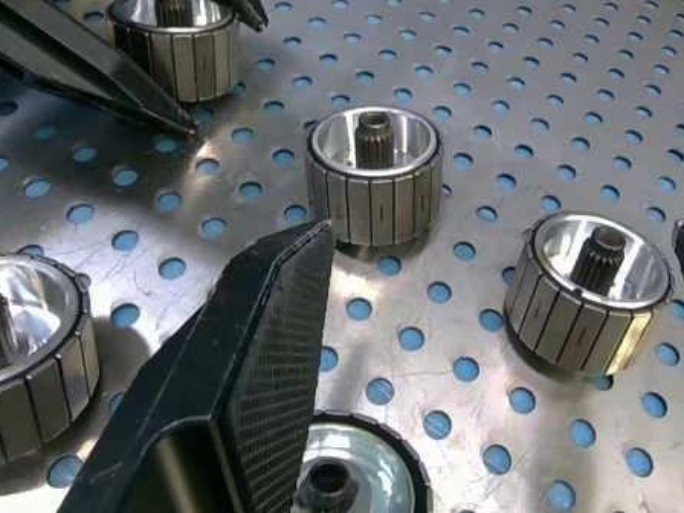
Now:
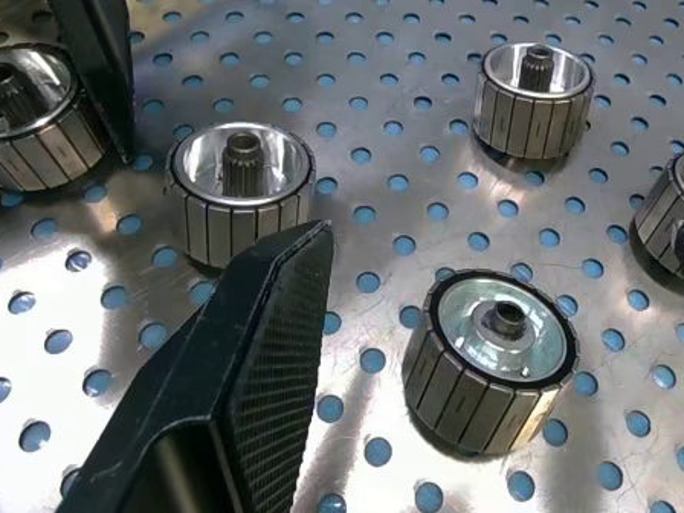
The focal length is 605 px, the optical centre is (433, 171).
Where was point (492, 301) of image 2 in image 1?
[323, 466]
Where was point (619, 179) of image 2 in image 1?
[488, 251]
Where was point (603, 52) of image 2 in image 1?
[460, 103]
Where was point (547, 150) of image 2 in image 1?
[397, 234]
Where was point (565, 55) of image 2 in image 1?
[408, 117]
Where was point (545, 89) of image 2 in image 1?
[387, 161]
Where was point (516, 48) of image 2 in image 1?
[349, 116]
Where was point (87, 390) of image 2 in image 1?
out of view
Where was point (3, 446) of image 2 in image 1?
out of view
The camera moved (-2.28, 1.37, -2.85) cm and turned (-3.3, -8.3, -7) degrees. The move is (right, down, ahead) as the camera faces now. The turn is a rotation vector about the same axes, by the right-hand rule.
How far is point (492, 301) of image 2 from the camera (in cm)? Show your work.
In image 1: (323, 466)
Lens distortion: small
With the camera's turn undone = (323, 466) rotated by (3.3, 8.3, 7) degrees = (382, 409)
Shift in x = 382 - 492 = -110 px
Pixels from centre = 382 - 433 = -51 px
Depth = (focal length · move right - pixels from centre · move ahead) / shift = (605 · (-2.28) - (-51) · (-2.85)) / (-110) = (-1379.4 - 145.35) / (-110) = -1524.75 / (-110) = 13.9 cm
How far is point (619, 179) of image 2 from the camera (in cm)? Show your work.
In image 1: (488, 251)
Lens distortion: small
With the camera's turn undone = (488, 251) rotated by (3.3, 8.3, 7) degrees = (569, 229)
Shift in x = 569 - 619 = -50 px
Pixels from centre = 569 - 433 = 136 px
Depth = (focal length · move right - pixels from centre · move ahead) / shift = (605 · (-2.28) - 136 · (-2.85)) / (-50) = (-1379.4 - (-387.6)) / (-50) = -991.8 / (-50) = 19.8 cm
